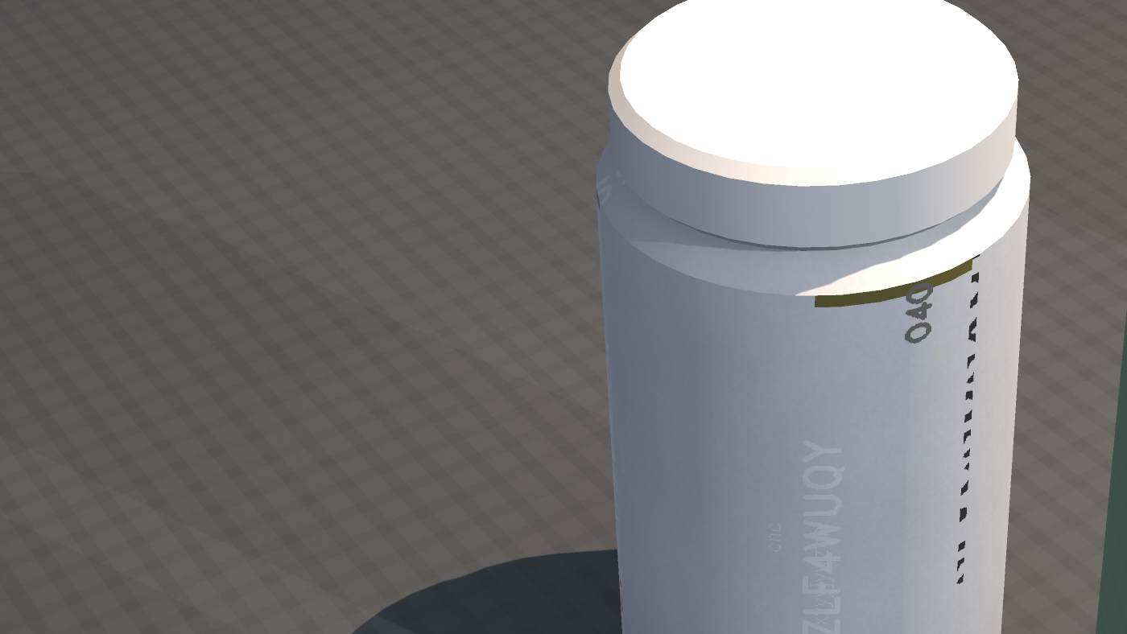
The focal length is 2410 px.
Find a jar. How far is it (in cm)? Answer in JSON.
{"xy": [812, 317], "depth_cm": 36.9}
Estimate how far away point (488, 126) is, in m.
0.626
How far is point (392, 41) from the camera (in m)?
0.667
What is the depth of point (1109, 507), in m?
0.297
